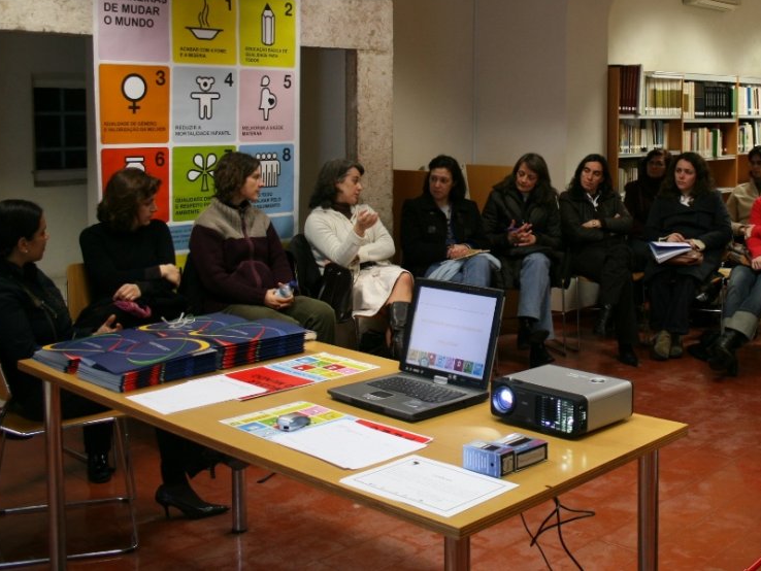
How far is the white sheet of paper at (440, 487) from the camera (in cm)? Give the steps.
Edges: (341, 479), (516, 486)
Physical span ≈ 40.0 cm
Span in pixels = sqrt((516 - 341)^2 + (486 - 479)^2) = 175 px
Focal length ≈ 1070 px
Depth = focal length * physical span / span in pixels = 1070 * 40.0 / 175 = 244.6 cm
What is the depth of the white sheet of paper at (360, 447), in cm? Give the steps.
Edges: (270, 439), (430, 439)
Physical span ≈ 40.7 cm
Span in pixels = 430 - 270 = 160 px
Depth = focal length * physical span / span in pixels = 1070 * 40.7 / 160 = 272.2 cm
